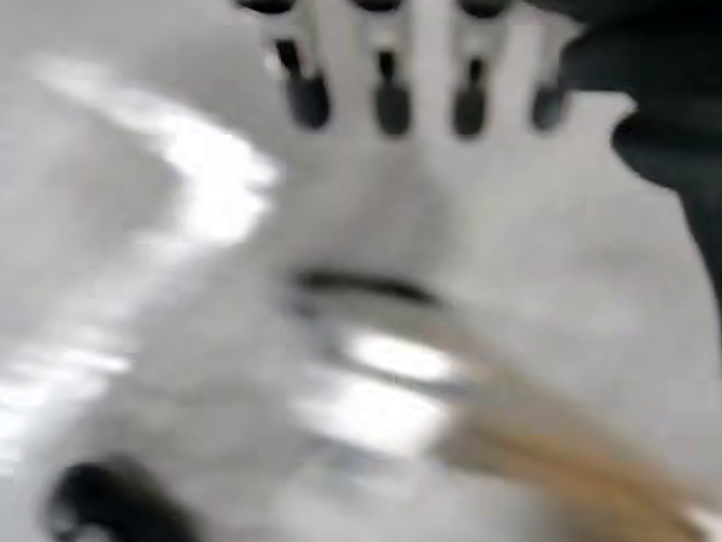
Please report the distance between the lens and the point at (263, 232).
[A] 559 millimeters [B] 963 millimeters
A
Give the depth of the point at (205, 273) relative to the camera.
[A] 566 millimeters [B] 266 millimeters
A
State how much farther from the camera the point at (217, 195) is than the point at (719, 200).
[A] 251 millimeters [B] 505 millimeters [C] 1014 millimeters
B
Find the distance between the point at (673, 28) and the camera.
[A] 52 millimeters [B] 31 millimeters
A
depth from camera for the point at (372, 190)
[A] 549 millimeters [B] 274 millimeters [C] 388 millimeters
A
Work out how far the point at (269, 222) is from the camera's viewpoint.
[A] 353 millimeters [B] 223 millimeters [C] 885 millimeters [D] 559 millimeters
D
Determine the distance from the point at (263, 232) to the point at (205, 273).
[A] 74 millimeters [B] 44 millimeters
A
